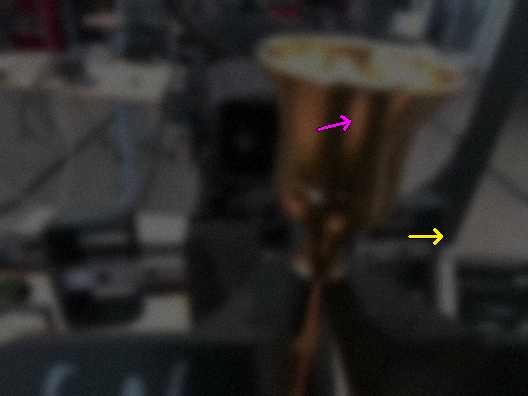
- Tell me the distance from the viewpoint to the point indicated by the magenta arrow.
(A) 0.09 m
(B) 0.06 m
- (B) 0.06 m
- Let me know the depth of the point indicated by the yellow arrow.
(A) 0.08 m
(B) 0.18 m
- (B) 0.18 m
